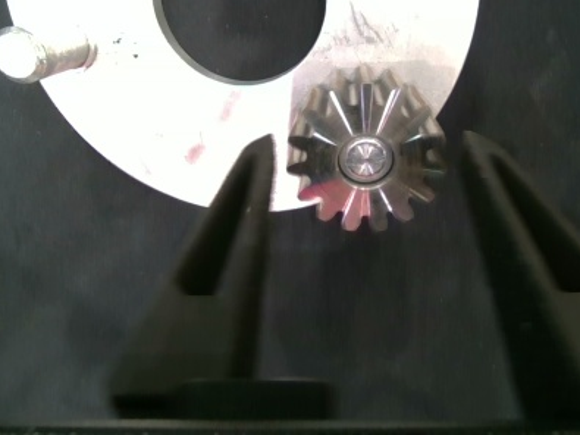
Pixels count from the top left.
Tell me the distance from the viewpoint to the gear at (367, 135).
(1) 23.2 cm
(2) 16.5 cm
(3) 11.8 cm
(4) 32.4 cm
3
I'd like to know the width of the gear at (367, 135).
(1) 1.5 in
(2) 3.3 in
1
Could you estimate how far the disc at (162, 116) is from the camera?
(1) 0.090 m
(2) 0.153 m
2
